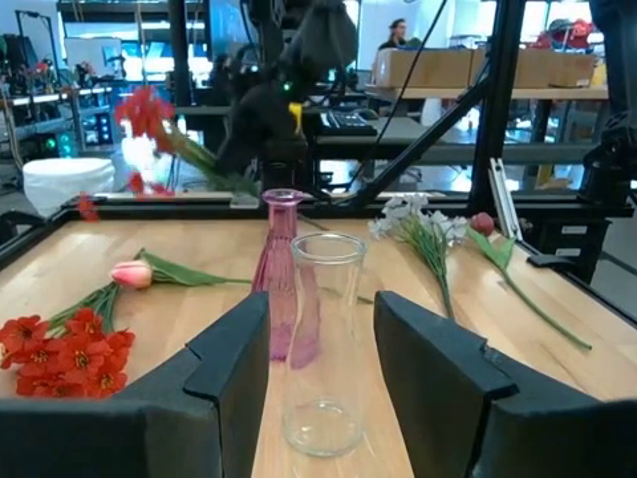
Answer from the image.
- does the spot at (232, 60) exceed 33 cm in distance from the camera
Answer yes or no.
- yes
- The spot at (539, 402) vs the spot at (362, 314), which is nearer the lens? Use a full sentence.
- Looking at the spot at (539, 402) and the spot at (362, 314), the camera sits closer to the spot at (539, 402).
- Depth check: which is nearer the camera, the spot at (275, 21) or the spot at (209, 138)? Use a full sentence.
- Comparing the spot at (275, 21) with the spot at (209, 138), the nearer to the camera is the spot at (275, 21).
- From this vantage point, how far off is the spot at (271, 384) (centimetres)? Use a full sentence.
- Judging by eye, the spot at (271, 384) is 35.3 cm from the camera.
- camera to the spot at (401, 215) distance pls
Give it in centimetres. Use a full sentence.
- Along the camera's viewing axis, the spot at (401, 215) is 72.3 cm out.
